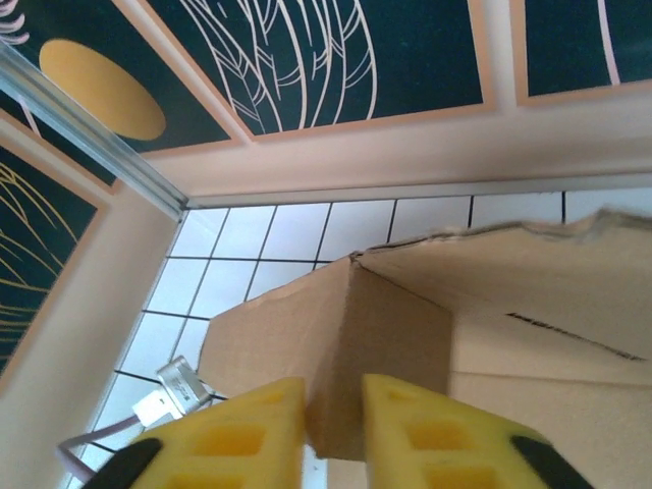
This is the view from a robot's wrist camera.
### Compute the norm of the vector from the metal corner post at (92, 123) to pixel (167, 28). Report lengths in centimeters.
27.9 cm

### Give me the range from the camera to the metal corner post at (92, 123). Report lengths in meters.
0.633 m

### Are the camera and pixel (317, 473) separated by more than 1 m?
no

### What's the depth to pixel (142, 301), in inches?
26.7 in

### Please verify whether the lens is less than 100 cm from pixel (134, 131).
yes

